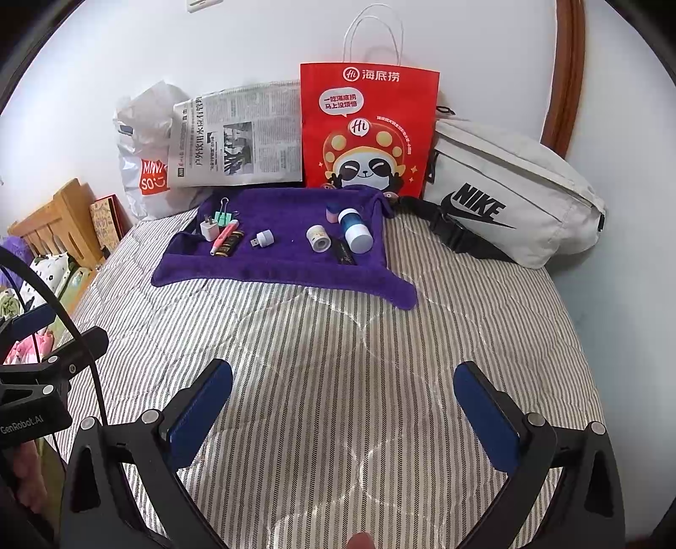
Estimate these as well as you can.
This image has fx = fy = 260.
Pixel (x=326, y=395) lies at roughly 244 mm from the camera.
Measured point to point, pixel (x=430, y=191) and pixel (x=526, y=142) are 212 mm apart.
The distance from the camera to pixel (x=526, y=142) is 287 mm.
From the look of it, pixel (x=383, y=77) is 315 mm from the camera.
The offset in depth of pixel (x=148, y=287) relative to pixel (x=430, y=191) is -113 mm.
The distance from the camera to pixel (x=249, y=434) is 211 mm.
